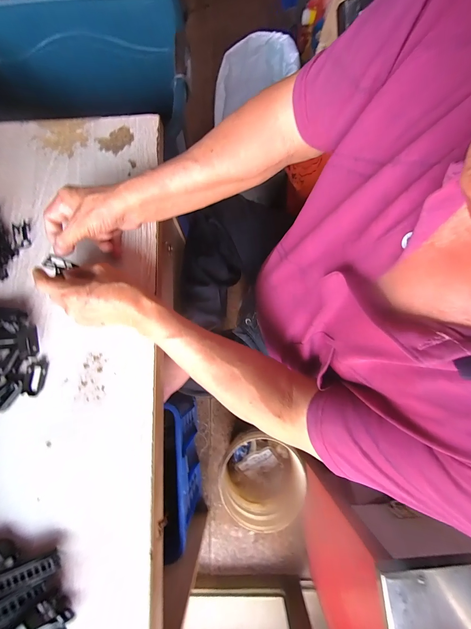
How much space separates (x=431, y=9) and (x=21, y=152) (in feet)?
1.853

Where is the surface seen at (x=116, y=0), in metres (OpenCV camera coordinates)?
(-0.264, -0.695, 0.588)

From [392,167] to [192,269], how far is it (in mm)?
440

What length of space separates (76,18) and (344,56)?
0.750 m

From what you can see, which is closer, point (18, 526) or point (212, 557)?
point (18, 526)

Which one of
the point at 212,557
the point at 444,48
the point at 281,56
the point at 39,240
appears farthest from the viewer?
the point at 212,557

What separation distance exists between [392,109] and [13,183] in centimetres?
53.4

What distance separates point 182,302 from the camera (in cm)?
57.0

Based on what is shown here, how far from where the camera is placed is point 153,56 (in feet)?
2.216

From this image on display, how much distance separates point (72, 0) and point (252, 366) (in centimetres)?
88.6

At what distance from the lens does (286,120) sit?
301mm

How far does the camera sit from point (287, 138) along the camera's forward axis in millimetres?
310

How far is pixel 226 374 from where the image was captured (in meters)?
0.317

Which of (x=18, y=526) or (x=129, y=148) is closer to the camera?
(x=18, y=526)

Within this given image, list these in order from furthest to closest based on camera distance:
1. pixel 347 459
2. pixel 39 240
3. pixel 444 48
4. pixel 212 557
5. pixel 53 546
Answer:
pixel 212 557
pixel 39 240
pixel 53 546
pixel 347 459
pixel 444 48

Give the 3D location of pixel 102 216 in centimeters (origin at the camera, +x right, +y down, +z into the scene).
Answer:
(-16.3, -12.0, 32.5)

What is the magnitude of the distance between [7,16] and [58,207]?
2.156ft

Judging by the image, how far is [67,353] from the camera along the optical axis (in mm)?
374

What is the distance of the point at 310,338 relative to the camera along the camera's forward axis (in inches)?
12.62

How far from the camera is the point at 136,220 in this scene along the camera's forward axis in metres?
0.353

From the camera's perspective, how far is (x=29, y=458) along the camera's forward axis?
349 mm

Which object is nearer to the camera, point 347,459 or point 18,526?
point 347,459

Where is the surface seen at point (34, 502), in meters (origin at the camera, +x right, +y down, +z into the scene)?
(-0.255, 0.238, 0.337)
